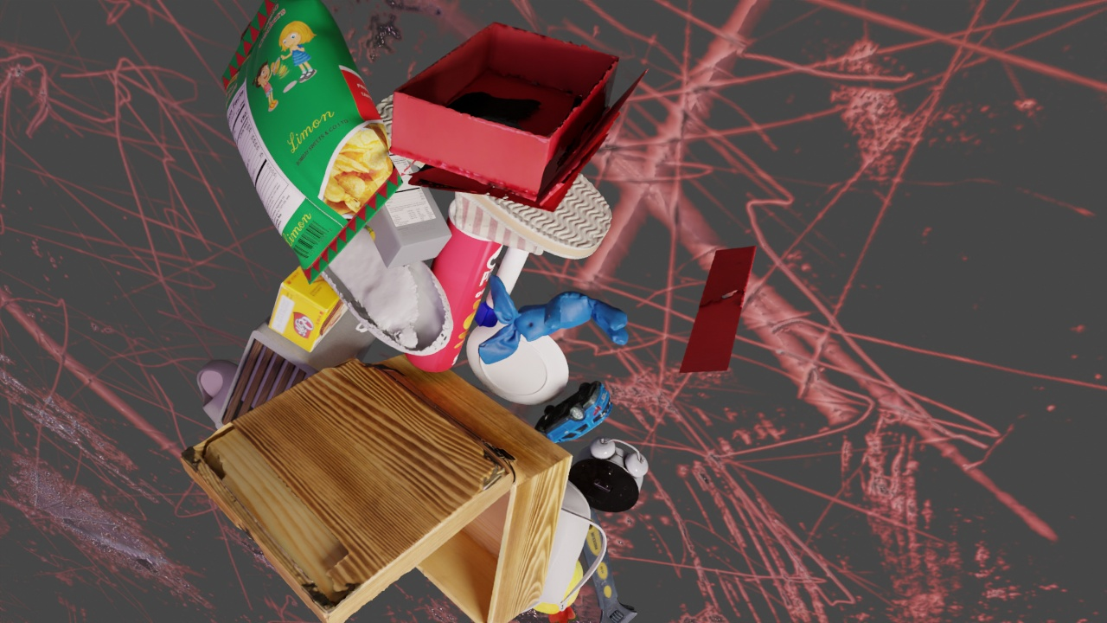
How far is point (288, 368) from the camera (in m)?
0.998
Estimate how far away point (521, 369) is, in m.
0.978
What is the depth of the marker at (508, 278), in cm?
90.4
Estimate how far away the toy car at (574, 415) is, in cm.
97.4
